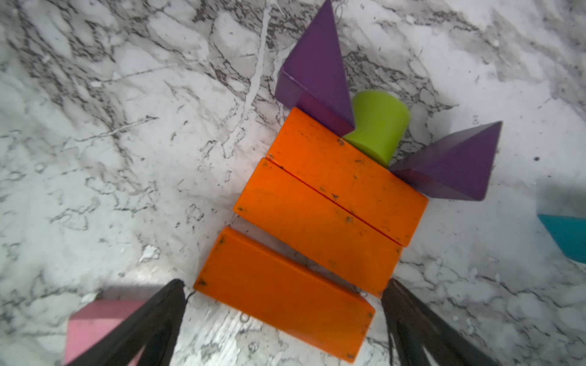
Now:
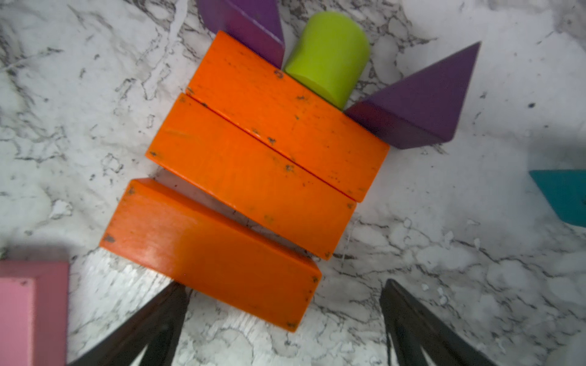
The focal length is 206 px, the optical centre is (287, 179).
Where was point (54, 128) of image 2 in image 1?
[148, 183]
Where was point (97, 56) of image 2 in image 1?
[186, 122]
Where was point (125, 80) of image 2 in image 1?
[208, 142]
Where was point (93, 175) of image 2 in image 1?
[178, 223]
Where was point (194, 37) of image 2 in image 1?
[265, 106]
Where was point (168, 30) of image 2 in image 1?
[244, 100]
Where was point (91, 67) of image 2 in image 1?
[180, 131]
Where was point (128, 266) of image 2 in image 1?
[205, 304]
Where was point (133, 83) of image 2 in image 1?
[214, 144]
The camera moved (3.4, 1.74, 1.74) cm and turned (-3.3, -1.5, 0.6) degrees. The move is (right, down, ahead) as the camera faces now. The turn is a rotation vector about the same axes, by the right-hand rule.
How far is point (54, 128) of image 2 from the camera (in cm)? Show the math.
Same point in image 1: (148, 183)
Lens distortion: small
Without the rotation = (148, 183) rotated by (3.3, 1.5, -0.6) degrees = (156, 173)
Parallax in x = 156 − 54 = 102 px
Pixels from centre = 156 − 287 = -131 px
Depth = (focal length × move right − pixels from centre × move ahead) ÷ parallax = (206 × 3.4 − (-131) × 1.74) ÷ 102 = (700.4 − (-227.94)) ÷ 102 = 928.34 ÷ 102 = 9.1 cm
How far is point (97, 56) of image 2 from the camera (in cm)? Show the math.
Same point in image 1: (186, 122)
Lens distortion: small, but non-square pixels can throw off triangulation
Depth ≈ 9.3 cm
